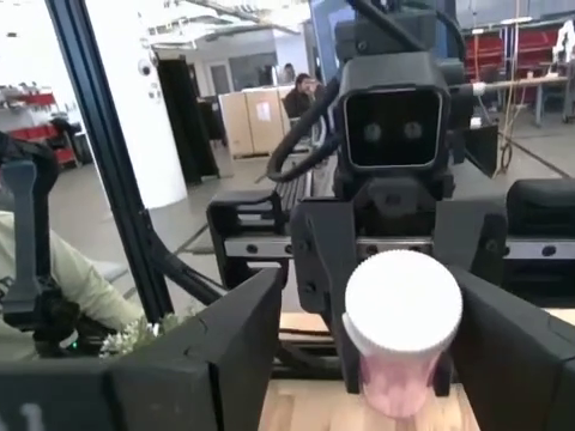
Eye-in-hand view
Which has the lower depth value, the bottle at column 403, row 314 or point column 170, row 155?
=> bottle at column 403, row 314
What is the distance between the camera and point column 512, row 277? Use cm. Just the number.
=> 18
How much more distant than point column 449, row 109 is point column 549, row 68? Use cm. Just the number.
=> 462
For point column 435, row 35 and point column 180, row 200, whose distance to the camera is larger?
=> point column 180, row 200
